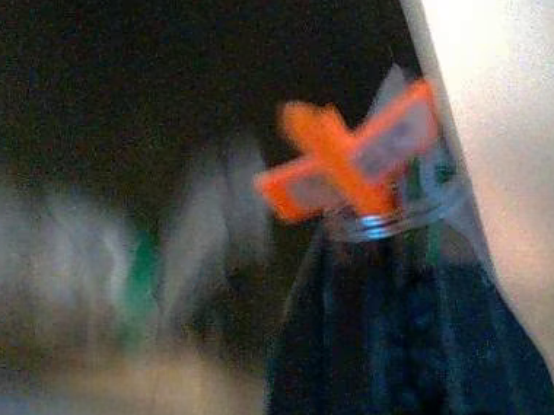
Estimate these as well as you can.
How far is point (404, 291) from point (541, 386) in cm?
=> 2.4
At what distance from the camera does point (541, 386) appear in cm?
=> 7.2
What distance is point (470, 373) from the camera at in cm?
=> 7.2
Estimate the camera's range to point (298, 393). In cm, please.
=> 7.4
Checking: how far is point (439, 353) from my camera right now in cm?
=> 7.8
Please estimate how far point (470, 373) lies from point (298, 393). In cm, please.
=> 2.1
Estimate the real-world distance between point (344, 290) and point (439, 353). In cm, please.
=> 1.5
